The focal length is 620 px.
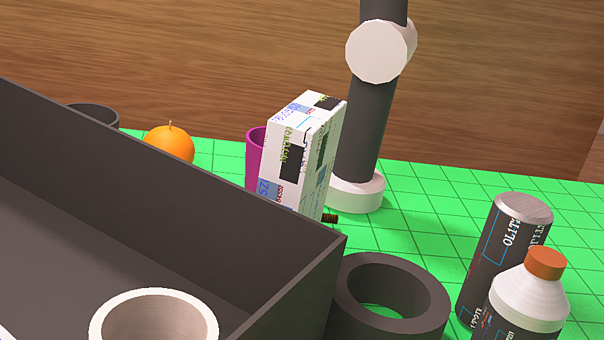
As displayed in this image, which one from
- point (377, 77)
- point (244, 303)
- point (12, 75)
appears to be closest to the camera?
point (244, 303)

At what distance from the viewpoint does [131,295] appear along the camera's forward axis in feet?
1.578

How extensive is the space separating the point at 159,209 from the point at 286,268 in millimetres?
138

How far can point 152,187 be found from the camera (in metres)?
0.568

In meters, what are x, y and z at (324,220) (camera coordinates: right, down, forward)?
(0.025, 0.057, 0.703)

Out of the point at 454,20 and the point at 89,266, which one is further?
the point at 454,20

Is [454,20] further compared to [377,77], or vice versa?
[454,20]

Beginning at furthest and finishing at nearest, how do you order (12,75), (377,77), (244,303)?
(12,75), (377,77), (244,303)

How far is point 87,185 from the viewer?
61.4 cm

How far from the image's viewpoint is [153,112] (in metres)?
1.025

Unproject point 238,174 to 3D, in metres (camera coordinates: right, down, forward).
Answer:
(-0.080, 0.006, 0.789)

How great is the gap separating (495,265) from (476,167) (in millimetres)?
601

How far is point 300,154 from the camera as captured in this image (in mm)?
494

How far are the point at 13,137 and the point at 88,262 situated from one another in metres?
0.172

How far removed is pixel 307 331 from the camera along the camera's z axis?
1.579ft

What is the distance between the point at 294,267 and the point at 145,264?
6.50 inches

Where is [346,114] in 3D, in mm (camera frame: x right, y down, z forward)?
(52, -65, 724)

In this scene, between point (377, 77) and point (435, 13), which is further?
point (435, 13)

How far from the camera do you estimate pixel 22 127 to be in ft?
2.087

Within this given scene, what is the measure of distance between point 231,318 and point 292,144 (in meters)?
0.170

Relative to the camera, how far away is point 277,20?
97.2cm

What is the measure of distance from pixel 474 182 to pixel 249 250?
465 mm

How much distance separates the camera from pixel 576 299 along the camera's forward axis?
2.211 feet
